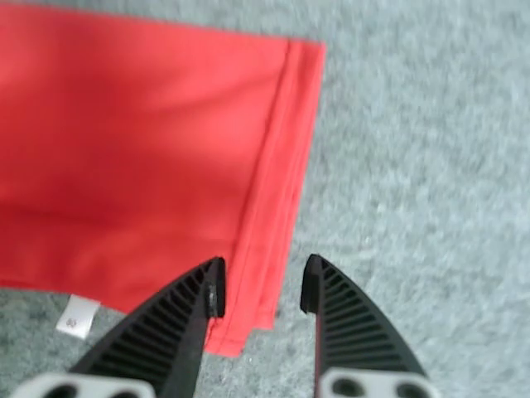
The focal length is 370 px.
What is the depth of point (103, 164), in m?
0.182
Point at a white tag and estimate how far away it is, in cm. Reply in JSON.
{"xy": [75, 315], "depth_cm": 18.2}
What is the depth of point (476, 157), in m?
0.192
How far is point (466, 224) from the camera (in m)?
0.190
